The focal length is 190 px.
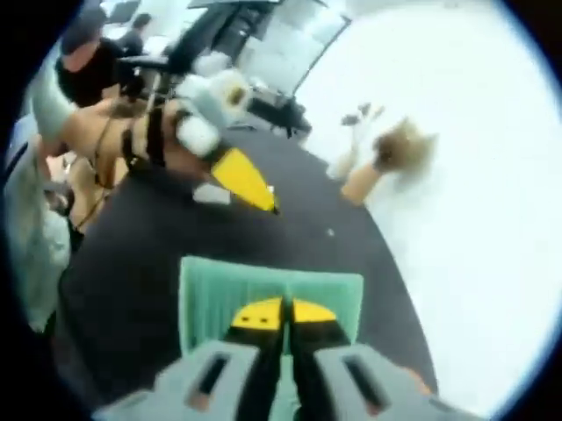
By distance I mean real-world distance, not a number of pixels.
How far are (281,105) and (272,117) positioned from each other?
0.112 metres

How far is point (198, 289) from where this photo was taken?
0.326 feet

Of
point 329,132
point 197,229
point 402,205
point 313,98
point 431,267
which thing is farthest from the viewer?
point 313,98

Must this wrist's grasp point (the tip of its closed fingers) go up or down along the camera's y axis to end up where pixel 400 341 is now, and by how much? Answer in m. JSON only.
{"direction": "down", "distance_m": 0.209}

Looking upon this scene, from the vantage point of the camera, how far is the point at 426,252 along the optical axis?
0.409m

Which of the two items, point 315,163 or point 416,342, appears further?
point 315,163

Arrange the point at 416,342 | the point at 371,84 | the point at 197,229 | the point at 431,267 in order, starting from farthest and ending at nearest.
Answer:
1. the point at 371,84
2. the point at 431,267
3. the point at 416,342
4. the point at 197,229

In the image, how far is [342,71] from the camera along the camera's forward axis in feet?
3.753

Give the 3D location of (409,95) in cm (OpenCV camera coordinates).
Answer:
(53.0, -51.1, 55.5)

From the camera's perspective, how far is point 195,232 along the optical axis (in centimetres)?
21.0

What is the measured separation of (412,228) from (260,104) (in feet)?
3.871

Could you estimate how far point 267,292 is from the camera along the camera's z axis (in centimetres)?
11.6

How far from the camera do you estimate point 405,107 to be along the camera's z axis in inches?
22.69

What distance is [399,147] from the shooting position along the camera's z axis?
0.446 m

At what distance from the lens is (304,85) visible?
1.907 m

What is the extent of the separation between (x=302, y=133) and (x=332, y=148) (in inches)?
21.37

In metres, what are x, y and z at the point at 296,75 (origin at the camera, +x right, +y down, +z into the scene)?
(0.105, -1.783, 1.937)

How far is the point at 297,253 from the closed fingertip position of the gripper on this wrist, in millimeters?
161

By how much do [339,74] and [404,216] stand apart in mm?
1334

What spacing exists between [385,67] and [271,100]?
34.00 inches

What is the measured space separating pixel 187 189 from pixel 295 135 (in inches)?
58.37

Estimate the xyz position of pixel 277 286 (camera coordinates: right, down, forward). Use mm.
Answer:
(-8, 52, 121)

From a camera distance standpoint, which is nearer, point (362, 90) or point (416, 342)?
point (416, 342)

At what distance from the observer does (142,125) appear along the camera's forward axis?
0.162 m

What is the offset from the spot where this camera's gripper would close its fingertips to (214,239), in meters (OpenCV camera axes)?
(-0.106, -0.021, 0.094)

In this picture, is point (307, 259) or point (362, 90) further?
point (362, 90)

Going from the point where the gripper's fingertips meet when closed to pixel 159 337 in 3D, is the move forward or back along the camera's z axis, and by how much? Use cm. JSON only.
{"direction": "back", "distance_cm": 2.2}
